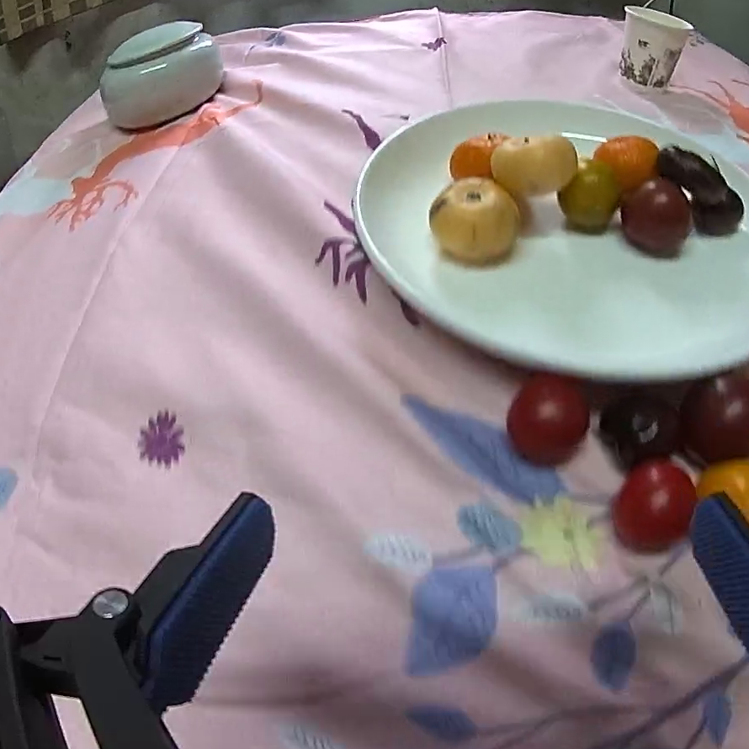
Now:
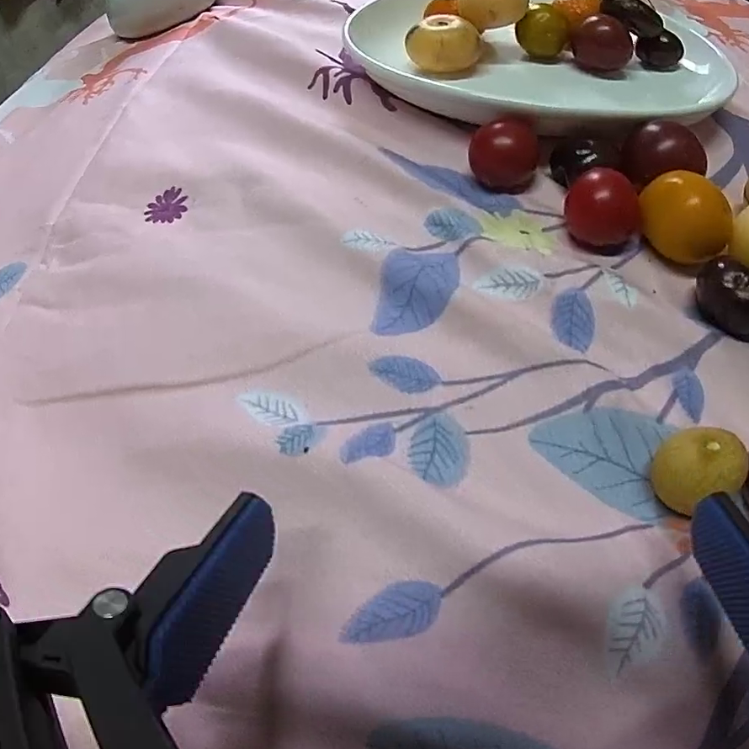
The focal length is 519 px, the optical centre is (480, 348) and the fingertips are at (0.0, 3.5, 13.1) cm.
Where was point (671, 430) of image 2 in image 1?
out of view
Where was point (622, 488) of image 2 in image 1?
out of view
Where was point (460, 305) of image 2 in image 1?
[499, 653]
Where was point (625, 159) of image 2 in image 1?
[684, 424]
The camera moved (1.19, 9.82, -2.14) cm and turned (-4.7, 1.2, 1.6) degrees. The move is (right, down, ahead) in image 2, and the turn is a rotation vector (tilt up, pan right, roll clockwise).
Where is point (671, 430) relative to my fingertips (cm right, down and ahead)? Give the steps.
In image 1: out of view, so can't triangulate
Estimated depth ~ 15.4 cm
Right of the camera ~ 6.0 cm
Down from the camera ~ 2.6 cm
Offset = (right, down, depth) - fingertips = (6.0, 2.6, 15.4) - (0.0, 3.5, 13.1) = (6.0, -0.9, 2.3) cm
Between the fingers? no
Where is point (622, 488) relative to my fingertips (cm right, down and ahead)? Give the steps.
In image 1: out of view, so can't triangulate
Estimated depth ~ 14.2 cm
Right of the camera ~ 4.1 cm
Down from the camera ~ 4.1 cm
Offset = (right, down, depth) - fingertips = (4.1, 4.1, 14.2) - (0.0, 3.5, 13.1) = (4.1, 0.6, 1.1) cm
Between the fingers? maybe
